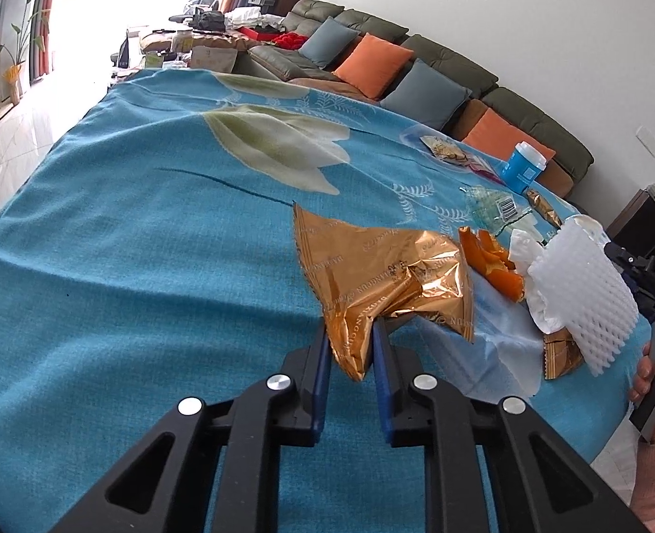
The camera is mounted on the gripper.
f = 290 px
> Is the surface at (200, 199) farther from the camera than the surface at (364, 274)?
[A] No [B] Yes
[B]
> How far back from the lens is the surface at (137, 369)?
[A] 5.3 centimeters [B] 3.0 centimeters [C] 1.7 centimeters [D] 9.3 centimeters
[D]
> What distance is the surface at (217, 251) from the camera at?
[A] 25.1 centimeters [B] 14.3 centimeters [C] 43.8 centimeters
[B]
> Find the depth of the surface at (574, 277).
[A] 16.0 centimeters [B] 32.6 centimeters [C] 7.8 centimeters
[A]
> How far from the surface at (516, 393) is the surface at (574, 277)?
[A] 4.5 centimeters [B] 9.8 centimeters
[B]
